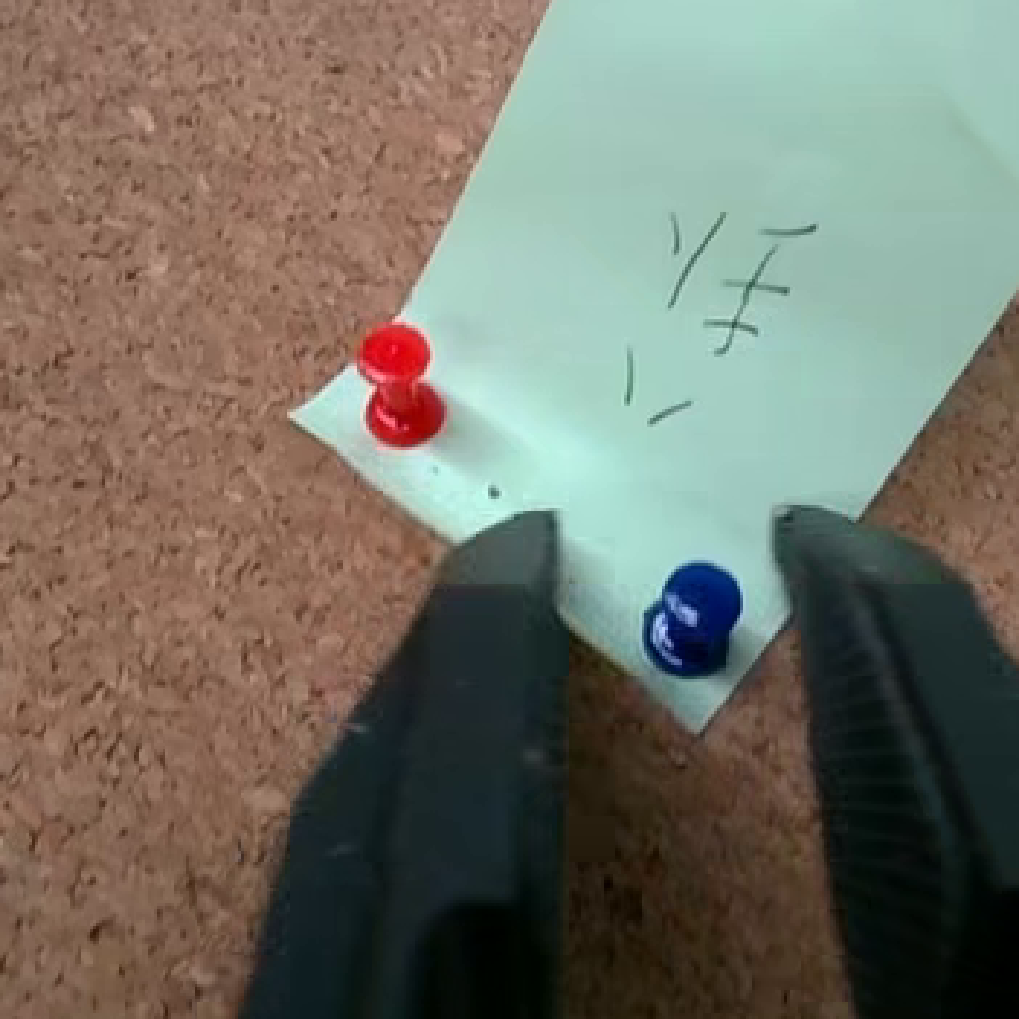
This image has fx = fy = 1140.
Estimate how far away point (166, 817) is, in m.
0.09
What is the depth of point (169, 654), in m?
0.10
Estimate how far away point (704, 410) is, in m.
0.11
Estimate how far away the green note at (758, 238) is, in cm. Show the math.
True size ≈ 5.0 cm
Endpoints: (520, 73), (957, 376)
Size in pixels = √((957 − 520)² + (376 − 73)²) = 532 px
Distance = focal length × true size / size in pixels = 1140 × 5.0 / 532 = 10.7 cm
